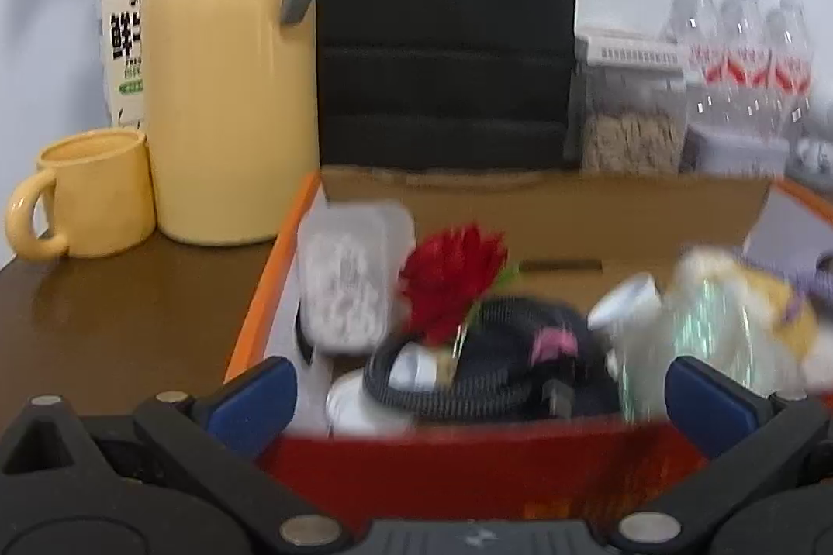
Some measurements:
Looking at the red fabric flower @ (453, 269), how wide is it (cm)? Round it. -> 3 cm
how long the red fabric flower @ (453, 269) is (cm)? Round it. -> 5 cm
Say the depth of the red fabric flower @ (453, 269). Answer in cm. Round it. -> 24 cm
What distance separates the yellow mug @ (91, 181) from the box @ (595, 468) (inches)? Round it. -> 15 in
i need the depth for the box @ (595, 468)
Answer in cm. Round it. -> 16 cm
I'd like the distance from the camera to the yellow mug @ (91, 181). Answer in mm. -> 349 mm
